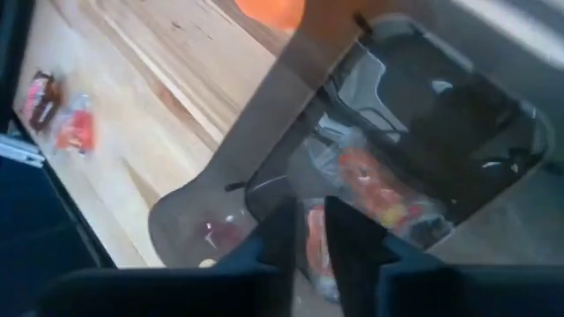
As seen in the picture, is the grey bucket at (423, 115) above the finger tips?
yes
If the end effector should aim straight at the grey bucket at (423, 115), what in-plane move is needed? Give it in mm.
right: 68 mm and up: 22 mm
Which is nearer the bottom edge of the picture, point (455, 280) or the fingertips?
point (455, 280)
